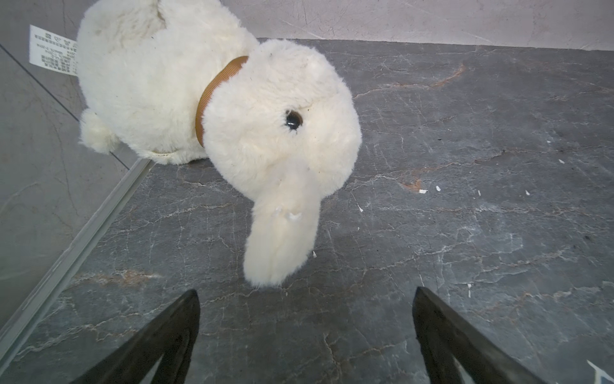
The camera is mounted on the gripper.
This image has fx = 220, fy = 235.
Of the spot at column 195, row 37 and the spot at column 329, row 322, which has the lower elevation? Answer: the spot at column 329, row 322
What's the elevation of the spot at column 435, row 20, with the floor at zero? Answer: 0.03 m
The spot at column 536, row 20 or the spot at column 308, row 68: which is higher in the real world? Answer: the spot at column 308, row 68
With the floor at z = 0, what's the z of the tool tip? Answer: 0.06 m
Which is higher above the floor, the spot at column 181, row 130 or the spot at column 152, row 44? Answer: the spot at column 152, row 44
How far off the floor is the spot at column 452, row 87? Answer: 0.00 m
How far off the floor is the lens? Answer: 0.16 m
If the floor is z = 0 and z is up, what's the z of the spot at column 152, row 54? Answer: 0.10 m
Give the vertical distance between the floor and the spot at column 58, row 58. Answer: 0.10 m
